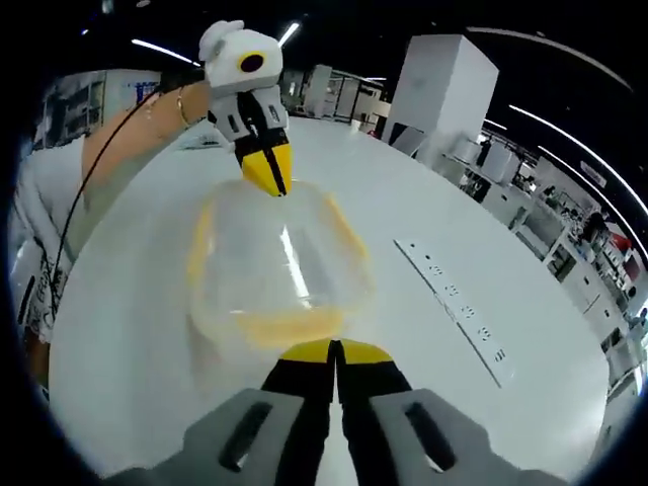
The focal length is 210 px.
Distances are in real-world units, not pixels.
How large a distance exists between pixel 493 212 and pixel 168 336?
2.420m

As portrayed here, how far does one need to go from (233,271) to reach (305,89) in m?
6.637

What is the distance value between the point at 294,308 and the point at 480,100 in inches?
145.52

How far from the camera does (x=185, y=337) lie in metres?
0.158

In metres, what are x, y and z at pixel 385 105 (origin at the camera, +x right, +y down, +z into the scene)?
(0.955, -2.662, 3.304)

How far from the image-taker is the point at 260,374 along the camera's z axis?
0.512ft

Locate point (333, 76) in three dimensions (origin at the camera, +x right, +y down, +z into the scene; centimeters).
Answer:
(-2.5, -490.6, 469.4)

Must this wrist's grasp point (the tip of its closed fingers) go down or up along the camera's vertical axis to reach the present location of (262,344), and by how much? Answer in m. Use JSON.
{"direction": "down", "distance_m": 0.037}

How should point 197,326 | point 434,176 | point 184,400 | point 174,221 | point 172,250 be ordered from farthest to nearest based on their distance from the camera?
point 434,176
point 174,221
point 172,250
point 197,326
point 184,400

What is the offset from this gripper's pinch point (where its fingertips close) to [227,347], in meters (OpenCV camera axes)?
(-0.111, 0.039, 0.038)

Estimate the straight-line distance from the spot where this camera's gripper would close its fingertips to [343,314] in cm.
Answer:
10.1

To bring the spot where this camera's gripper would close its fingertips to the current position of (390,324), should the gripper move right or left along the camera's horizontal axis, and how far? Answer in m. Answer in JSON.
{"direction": "right", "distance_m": 0.053}

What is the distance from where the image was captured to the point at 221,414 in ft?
0.146

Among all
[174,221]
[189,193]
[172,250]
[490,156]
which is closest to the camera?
[172,250]

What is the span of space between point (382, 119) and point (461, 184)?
5.827 ft

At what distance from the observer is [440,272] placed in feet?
1.052

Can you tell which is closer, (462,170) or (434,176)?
(434,176)

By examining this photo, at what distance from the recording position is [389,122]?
2.993m

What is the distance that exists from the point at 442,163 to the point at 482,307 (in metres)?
2.999

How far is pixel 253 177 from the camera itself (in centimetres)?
18.7

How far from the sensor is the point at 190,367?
138 mm

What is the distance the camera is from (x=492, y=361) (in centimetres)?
19.6

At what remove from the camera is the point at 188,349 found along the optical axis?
5.89 inches

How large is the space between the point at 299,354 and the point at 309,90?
6.609 metres

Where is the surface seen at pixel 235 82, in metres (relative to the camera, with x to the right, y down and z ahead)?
(-0.095, -0.158, 0.143)

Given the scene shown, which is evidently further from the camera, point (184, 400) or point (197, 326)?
point (197, 326)
